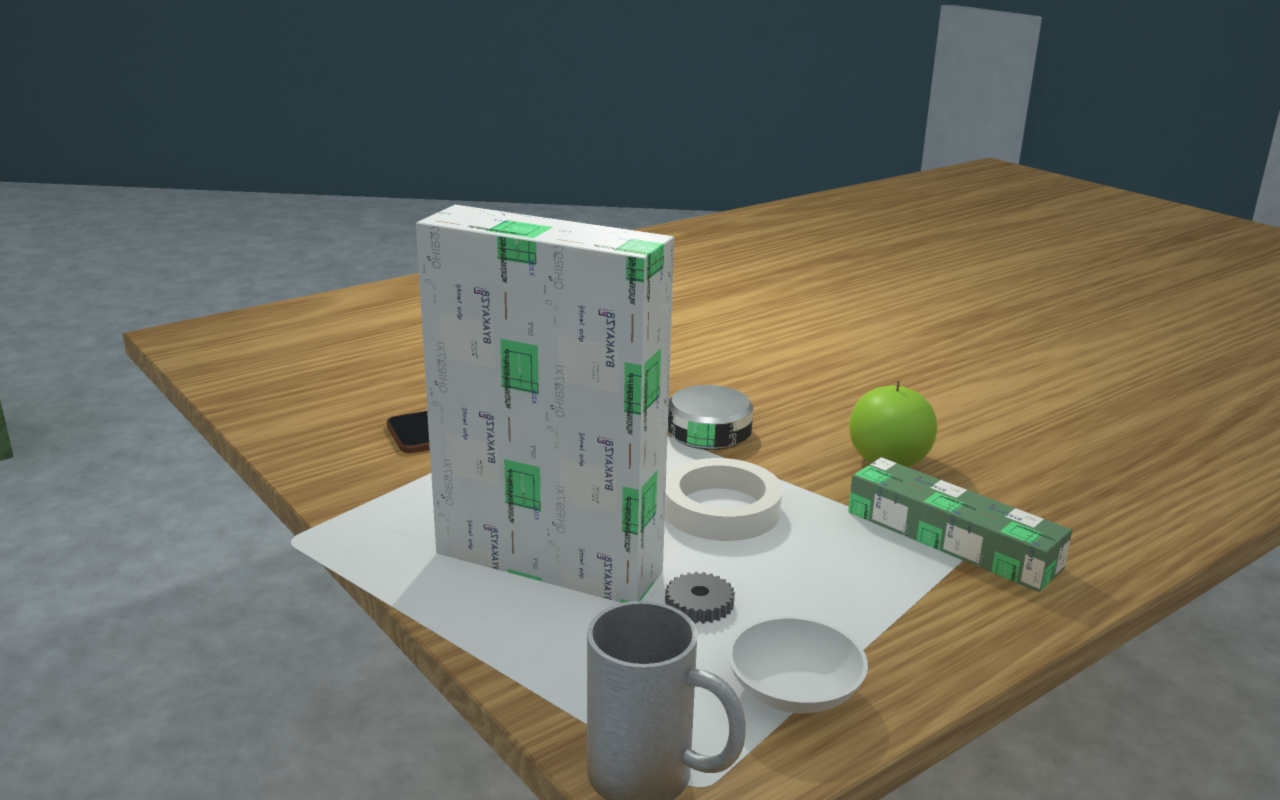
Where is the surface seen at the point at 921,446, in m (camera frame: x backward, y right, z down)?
(-1.081, 0.259, 0.043)

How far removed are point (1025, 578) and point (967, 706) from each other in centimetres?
16.9

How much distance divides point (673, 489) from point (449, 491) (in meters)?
0.201

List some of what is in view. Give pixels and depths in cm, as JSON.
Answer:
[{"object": "box", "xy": [548, 396], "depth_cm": 85.8}, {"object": "gear", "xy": [700, 596], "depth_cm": 89.7}]

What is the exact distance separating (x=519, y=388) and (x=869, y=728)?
34.2 cm

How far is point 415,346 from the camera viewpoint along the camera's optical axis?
1.366m

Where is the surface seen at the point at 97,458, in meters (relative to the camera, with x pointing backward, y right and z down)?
(-2.396, -1.108, 0.120)

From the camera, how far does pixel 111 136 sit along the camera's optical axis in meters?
4.213

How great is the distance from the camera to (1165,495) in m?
1.080

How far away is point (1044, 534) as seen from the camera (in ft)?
3.077

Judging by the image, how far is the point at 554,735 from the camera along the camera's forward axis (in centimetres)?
77.0

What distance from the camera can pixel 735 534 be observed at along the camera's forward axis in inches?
38.96

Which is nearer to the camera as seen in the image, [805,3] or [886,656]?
[886,656]

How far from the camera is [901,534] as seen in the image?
1006 mm

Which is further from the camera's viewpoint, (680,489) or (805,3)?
(805,3)

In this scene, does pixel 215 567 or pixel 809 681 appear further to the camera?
pixel 215 567

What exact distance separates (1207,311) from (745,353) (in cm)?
64.0

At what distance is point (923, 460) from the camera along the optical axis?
113.3cm
